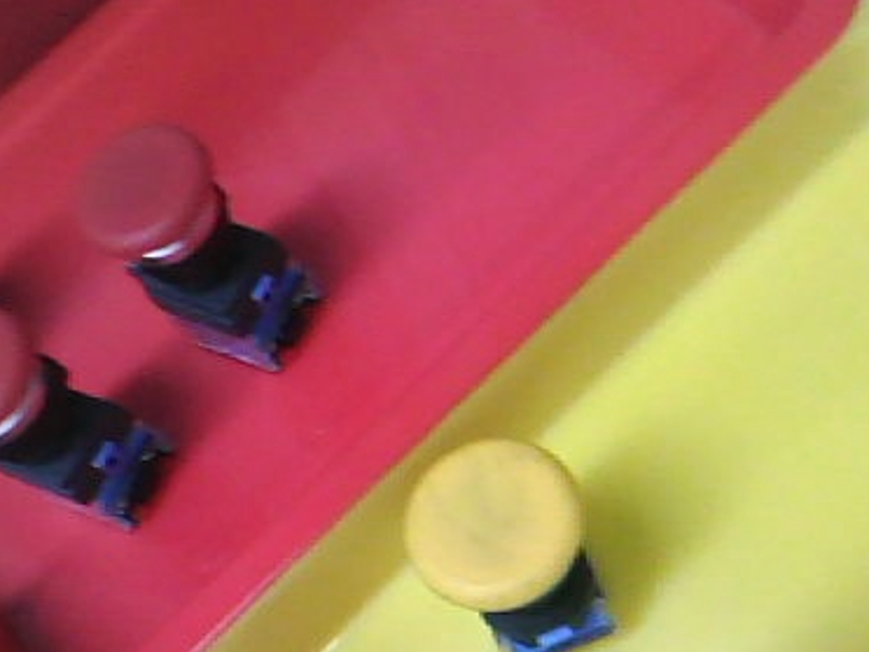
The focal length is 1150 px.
Any idea how wide the yellow button at pixel (496, 510) is? 38 millimeters
Range to the red button at pixel (148, 195)? 289 millimeters
What's the actual width across the red button at pixel (148, 195)? 36 millimeters
Check which of the red tray at pixel (454, 134) and the yellow button at pixel (496, 510) is farther from the camera. the red tray
